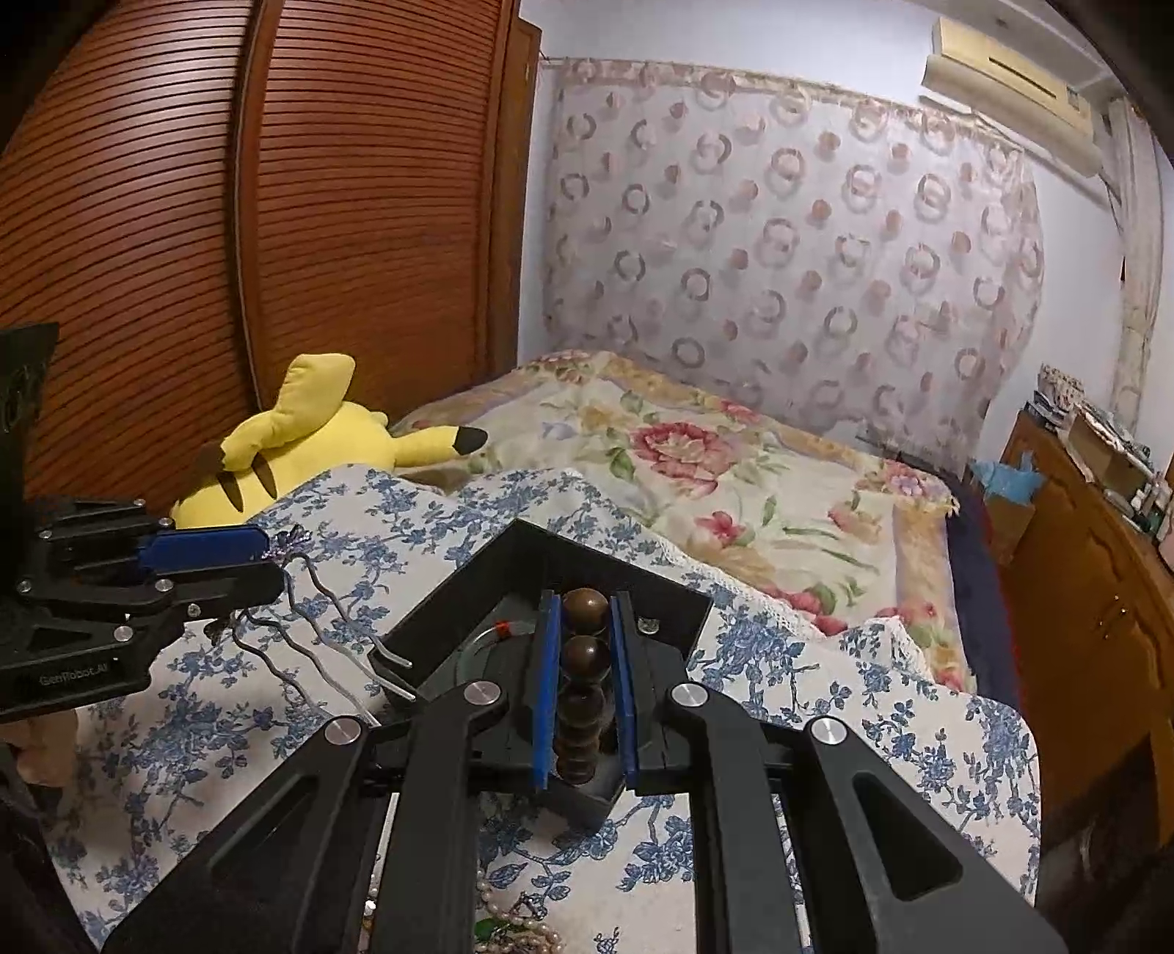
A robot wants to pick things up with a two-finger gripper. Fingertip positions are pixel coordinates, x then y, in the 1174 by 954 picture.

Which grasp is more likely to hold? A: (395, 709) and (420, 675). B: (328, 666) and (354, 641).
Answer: B

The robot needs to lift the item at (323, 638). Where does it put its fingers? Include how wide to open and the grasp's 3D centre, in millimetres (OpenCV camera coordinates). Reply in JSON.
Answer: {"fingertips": [[316, 664], [349, 630]], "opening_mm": 34, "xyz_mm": [-158, 96, 241]}

